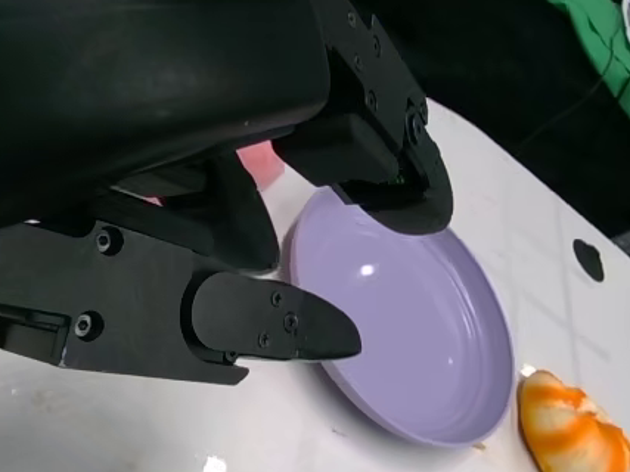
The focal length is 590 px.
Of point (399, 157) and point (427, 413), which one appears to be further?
point (427, 413)

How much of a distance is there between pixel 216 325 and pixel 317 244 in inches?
11.88

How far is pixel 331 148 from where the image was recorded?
12.7 cm

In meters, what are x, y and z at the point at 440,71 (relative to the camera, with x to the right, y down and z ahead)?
(0.215, -0.281, 1.006)

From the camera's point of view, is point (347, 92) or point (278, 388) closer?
point (347, 92)

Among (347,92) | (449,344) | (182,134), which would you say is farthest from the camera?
(449,344)

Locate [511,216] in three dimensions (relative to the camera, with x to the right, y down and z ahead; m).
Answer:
(0.216, -0.022, 0.636)

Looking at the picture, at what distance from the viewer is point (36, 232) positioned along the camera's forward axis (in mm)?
86

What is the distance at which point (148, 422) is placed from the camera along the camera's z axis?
276mm

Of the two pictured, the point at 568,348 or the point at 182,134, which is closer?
the point at 182,134

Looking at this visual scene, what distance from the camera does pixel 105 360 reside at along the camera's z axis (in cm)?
9.4

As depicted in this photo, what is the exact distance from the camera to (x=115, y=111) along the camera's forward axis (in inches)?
2.49

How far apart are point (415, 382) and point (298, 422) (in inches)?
4.22

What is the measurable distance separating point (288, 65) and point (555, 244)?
65.0 cm

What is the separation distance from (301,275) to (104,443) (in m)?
0.164

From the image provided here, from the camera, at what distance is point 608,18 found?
0.971m

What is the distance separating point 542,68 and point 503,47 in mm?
70

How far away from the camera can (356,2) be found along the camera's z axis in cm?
95.9

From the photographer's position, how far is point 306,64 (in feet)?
0.280

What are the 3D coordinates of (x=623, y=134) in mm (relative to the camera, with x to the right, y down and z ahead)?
(516, -169, 961)

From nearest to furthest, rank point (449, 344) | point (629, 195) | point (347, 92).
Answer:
point (347, 92) < point (449, 344) < point (629, 195)

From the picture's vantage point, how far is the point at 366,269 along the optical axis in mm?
434

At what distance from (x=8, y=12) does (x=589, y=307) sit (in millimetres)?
677
